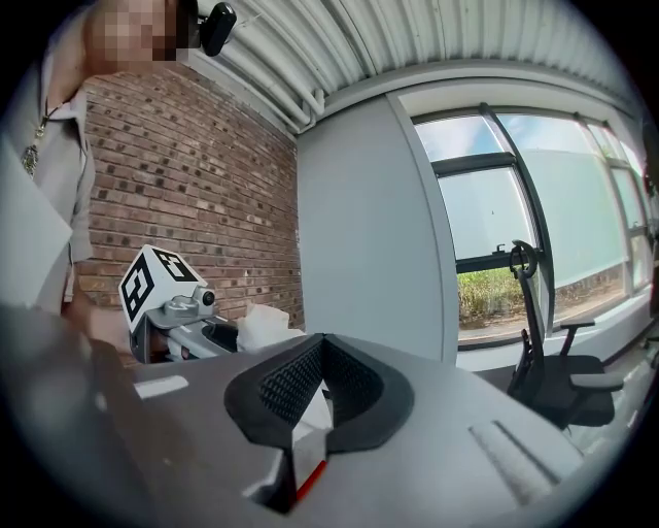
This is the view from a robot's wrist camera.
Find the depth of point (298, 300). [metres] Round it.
Approximately 1.25 m
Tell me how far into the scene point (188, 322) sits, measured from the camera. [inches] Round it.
Approximately 5 in
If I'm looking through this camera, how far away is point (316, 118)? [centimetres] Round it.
Approximately 119 cm
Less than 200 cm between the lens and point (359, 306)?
Yep
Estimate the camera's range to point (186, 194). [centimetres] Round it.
Approximately 60 cm
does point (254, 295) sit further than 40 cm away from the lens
Yep
